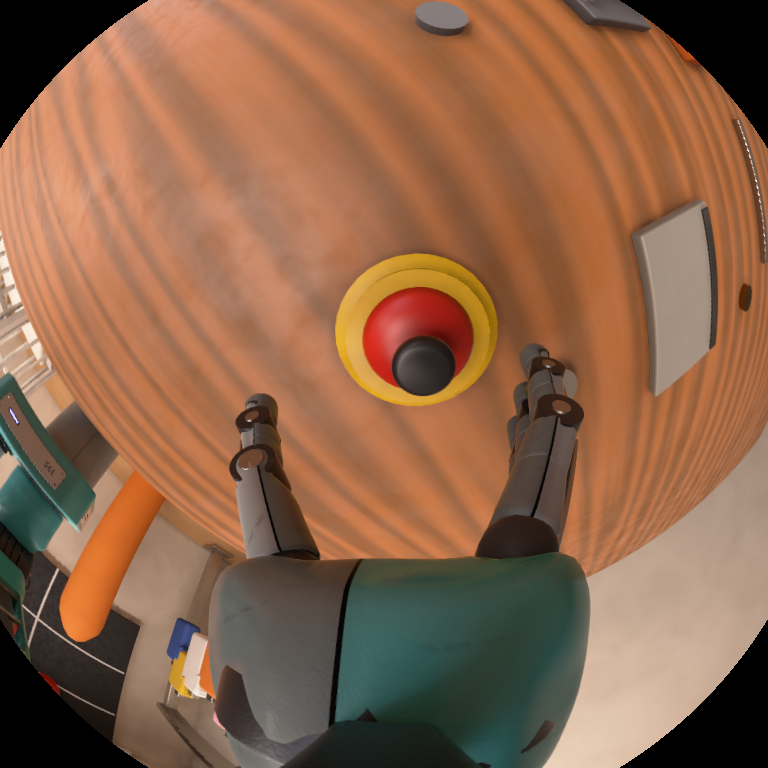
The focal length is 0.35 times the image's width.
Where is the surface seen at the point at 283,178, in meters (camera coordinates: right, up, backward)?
(-0.059, 0.120, -0.119)

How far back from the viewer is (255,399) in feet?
0.39

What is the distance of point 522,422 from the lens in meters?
0.09

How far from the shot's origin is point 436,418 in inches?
8.02

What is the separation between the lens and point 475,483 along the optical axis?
24.5 centimetres

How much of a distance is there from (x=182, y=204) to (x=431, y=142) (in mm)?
166

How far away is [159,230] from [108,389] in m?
0.22

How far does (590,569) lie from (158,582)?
11.933ft

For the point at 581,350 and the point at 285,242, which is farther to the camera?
the point at 581,350

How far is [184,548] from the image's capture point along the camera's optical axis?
7.141 feet

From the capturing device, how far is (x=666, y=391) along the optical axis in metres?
0.18

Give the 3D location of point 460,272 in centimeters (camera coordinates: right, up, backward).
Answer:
(4.4, 6.4, -14.2)

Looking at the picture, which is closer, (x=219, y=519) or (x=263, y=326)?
(x=263, y=326)

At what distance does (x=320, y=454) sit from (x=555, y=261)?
0.24 metres

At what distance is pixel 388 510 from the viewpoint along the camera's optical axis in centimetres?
27.3

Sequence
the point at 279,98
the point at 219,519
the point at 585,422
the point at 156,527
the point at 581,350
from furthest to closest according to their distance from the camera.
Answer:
the point at 156,527 → the point at 219,519 → the point at 585,422 → the point at 581,350 → the point at 279,98

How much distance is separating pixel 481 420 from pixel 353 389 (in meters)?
0.10

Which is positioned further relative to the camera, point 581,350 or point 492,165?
point 581,350

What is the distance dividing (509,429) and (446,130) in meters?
0.17

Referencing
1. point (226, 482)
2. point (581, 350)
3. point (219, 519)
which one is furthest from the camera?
point (219, 519)

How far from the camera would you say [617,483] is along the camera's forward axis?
0.848 ft

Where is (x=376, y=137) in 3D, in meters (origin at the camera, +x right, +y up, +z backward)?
(-0.004, 0.137, -0.107)

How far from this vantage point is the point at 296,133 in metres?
0.10
